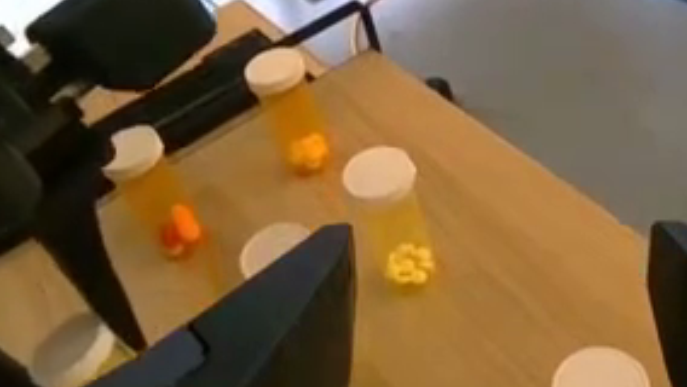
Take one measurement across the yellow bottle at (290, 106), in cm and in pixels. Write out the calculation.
True span ≈ 6.5 cm
Edges: (265, 51), (320, 170)
Span in the image = √((320 − 265)² + (170 − 51)²) = 131 px
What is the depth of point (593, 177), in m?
1.701
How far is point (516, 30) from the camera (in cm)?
215.0
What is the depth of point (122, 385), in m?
0.063
